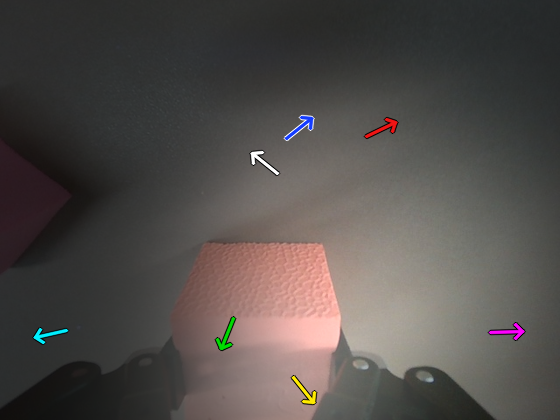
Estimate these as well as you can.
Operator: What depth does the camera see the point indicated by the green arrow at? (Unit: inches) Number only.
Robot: 4.7
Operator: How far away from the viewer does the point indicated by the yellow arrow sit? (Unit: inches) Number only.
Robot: 5.1
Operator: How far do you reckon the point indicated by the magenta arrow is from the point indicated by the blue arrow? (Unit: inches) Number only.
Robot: 6.7
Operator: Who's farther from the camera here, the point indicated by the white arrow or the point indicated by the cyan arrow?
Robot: point indicated by the cyan arrow
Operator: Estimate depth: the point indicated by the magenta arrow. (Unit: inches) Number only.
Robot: 7.6
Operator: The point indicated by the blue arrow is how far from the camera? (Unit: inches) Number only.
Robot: 5.9
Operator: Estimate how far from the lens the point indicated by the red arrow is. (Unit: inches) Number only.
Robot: 5.9
